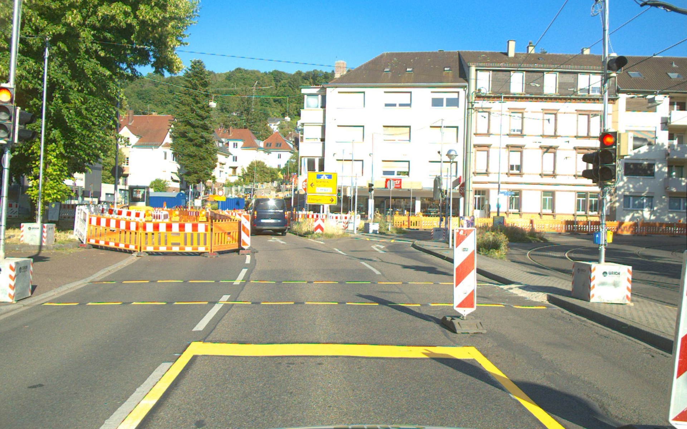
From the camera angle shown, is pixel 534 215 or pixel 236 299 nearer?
pixel 236 299

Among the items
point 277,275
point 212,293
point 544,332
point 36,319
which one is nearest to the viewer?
point 544,332

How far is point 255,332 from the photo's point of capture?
7.08 metres

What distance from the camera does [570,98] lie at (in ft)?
168

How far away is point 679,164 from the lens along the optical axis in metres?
52.4

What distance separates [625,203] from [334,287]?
47.2 meters

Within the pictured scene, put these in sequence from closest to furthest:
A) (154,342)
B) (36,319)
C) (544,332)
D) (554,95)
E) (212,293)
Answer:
(154,342)
(544,332)
(36,319)
(212,293)
(554,95)

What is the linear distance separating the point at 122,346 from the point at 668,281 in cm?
1328

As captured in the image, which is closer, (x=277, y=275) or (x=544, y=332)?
(x=544, y=332)

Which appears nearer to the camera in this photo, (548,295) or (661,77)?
(548,295)

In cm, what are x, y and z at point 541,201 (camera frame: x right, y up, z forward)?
(1706, 83, 5124)

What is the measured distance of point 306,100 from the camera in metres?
54.4

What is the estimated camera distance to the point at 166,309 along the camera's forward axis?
8.65 m

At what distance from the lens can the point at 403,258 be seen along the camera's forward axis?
707 inches

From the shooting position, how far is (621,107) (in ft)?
168

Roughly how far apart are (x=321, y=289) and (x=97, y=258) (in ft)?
28.6

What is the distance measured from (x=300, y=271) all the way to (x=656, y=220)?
46765 millimetres

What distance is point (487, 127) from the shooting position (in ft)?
169

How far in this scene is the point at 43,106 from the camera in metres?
18.7

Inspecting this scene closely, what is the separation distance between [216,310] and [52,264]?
26.2 ft

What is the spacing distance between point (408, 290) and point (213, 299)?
3638 millimetres

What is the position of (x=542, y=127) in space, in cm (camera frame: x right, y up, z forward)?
(1713, 705, 5121)

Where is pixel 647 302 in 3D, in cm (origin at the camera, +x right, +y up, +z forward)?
(519, -152, 1005)
